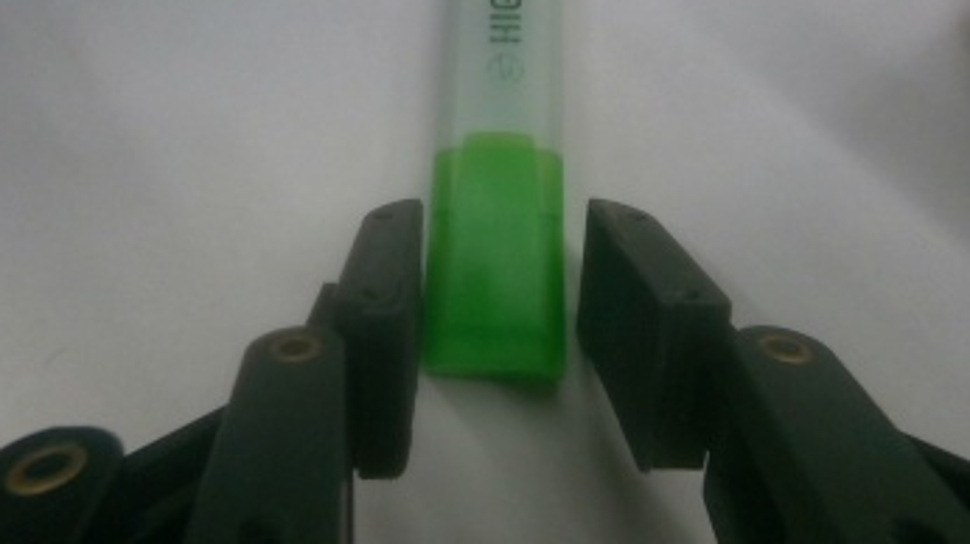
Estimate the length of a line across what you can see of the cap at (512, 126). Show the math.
Physical span ≈ 2.4 cm
Edge pixels: (438, 123), (562, 128)
Span in pixels = √((562 - 438)² + (128 - 123)²) = 124 px
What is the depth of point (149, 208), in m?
0.126
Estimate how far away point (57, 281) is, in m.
0.120
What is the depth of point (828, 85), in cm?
13.0
